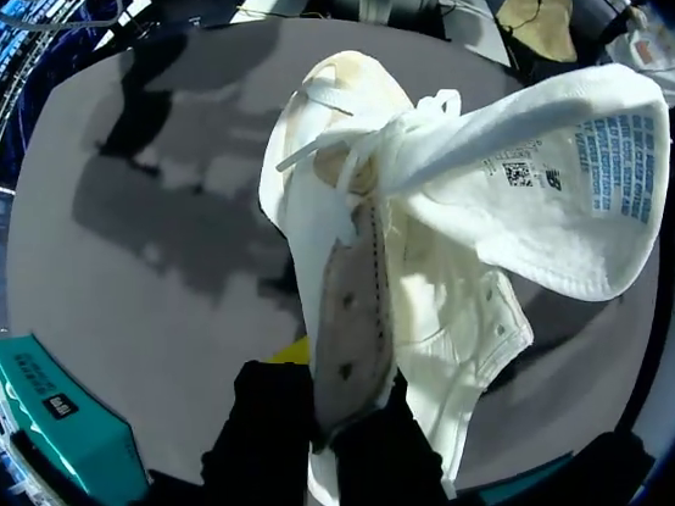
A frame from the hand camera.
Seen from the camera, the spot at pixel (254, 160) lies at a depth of 23.0 centimetres.
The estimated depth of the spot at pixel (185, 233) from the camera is 22.7 centimetres.
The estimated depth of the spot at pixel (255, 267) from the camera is 22.6 centimetres.
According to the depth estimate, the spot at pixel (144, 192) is 22.9 centimetres from the camera.
